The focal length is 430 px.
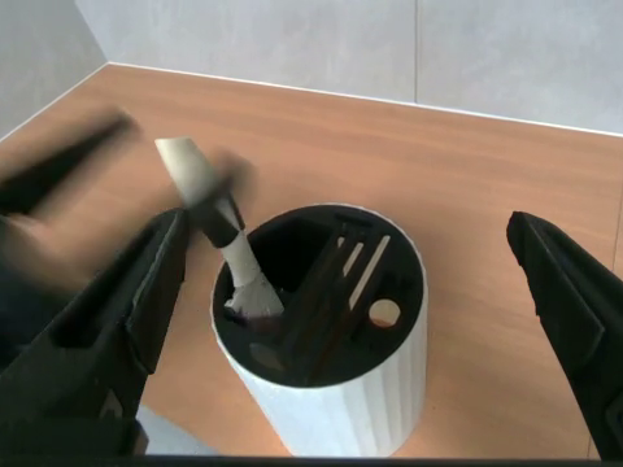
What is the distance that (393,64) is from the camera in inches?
27.91

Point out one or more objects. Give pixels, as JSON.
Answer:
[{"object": "cream-handled utensil", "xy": [184, 166]}]

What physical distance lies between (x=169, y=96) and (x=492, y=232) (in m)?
0.753

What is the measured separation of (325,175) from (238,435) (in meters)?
0.396

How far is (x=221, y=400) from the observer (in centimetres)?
45.0

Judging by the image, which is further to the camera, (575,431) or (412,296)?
(575,431)

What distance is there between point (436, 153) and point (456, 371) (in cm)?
35.6

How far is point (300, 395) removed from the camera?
0.248m

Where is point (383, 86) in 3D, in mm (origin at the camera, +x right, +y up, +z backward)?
(130, 264, -753)

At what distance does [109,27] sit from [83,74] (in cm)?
12.6

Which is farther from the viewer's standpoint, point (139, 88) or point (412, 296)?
point (139, 88)

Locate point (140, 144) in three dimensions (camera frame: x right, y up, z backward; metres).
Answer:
(-0.335, 0.175, -0.838)

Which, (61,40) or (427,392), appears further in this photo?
(61,40)

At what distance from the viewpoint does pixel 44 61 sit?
3.075 feet

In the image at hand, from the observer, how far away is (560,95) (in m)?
0.610

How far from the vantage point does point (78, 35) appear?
979 millimetres

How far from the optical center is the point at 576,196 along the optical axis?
0.549 metres

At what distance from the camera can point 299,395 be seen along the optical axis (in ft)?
0.813
